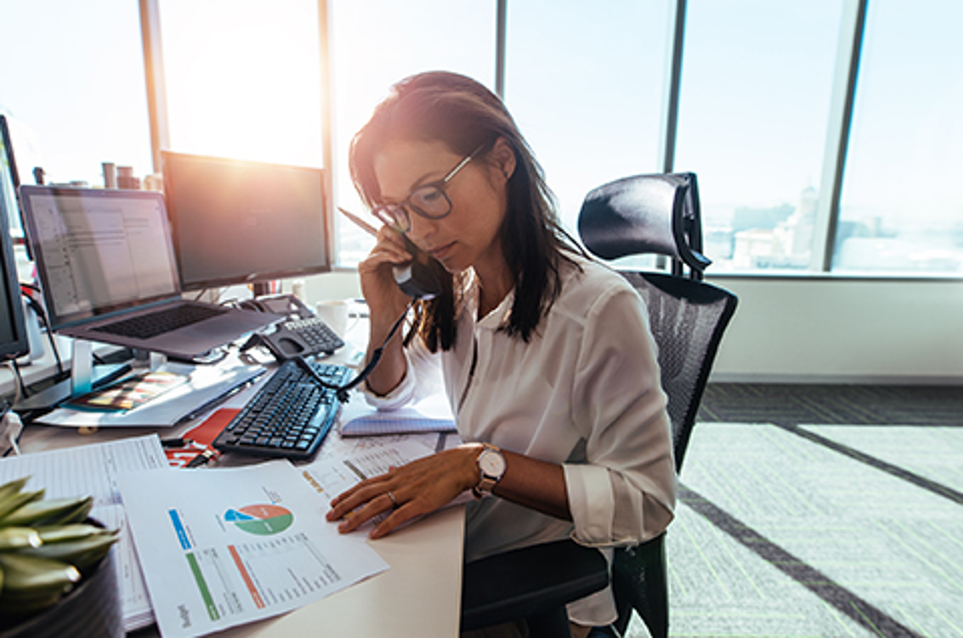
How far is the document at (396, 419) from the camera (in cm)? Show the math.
Opposite edges: (338, 417), (453, 417)
Physical span across the view: about 21.9 cm
Apparent span = 453 - 338 = 115 px
Focal length: about 510 px
Distance from the camera = focal length * physical span / apparent span = 510 * 21.9 / 115 = 97.1 cm
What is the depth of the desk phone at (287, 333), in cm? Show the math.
Opposite edges: (241, 350), (341, 339)
Physical span across the view: about 28.5 cm
Apparent span = sqrt((341 - 241)^2 + (350 - 339)^2) = 101 px
Distance from the camera = focal length * physical span / apparent span = 510 * 28.5 / 101 = 143.9 cm
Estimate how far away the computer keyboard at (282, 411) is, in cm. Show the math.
Opposite edges: (212, 445), (352, 370)
Physical span across the view: about 27.0 cm
Apparent span = sqrt((352 - 212)^2 + (445 - 370)^2) = 159 px
Distance from the camera = focal length * physical span / apparent span = 510 * 27.0 / 159 = 86.6 cm
